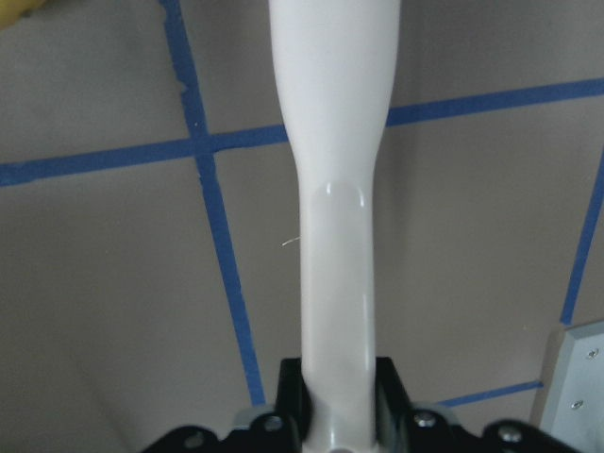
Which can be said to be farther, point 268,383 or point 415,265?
point 268,383

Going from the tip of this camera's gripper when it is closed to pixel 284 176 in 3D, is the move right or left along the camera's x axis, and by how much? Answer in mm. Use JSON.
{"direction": "left", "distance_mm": 22}

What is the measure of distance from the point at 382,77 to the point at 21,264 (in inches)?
8.48

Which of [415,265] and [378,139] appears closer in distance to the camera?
[378,139]

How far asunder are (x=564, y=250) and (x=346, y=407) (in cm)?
24.0

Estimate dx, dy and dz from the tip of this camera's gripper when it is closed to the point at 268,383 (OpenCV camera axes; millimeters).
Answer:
(-37, 54, 153)

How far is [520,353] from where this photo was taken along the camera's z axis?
34.8 cm

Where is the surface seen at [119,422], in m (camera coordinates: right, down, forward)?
(-0.129, 0.136, 0.306)

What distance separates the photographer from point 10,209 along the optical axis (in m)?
0.223

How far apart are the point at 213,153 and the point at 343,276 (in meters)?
0.119

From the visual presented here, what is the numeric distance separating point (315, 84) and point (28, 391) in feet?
0.901

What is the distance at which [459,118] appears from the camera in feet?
0.797

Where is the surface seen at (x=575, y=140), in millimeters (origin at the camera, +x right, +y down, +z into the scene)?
(164, -53, 263)

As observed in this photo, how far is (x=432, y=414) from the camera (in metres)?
0.114

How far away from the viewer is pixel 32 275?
9.52 inches

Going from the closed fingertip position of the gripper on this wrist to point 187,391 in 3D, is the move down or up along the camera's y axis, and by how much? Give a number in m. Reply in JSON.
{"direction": "down", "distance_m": 0.055}

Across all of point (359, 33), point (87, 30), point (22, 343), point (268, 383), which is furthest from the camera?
point (268, 383)

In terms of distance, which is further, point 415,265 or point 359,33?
point 415,265

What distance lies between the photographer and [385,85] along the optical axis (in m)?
0.140

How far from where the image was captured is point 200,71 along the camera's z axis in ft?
0.682

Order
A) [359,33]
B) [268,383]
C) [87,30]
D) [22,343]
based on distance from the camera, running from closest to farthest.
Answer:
[359,33], [87,30], [22,343], [268,383]

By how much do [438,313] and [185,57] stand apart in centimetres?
23.2

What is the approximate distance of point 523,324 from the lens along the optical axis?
0.332 m

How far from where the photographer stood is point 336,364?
5.42 inches

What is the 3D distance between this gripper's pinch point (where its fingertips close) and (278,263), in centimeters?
11.6

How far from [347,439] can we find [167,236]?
0.154 m

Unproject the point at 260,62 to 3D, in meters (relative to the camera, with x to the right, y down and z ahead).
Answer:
(-0.021, -0.079, 0.211)
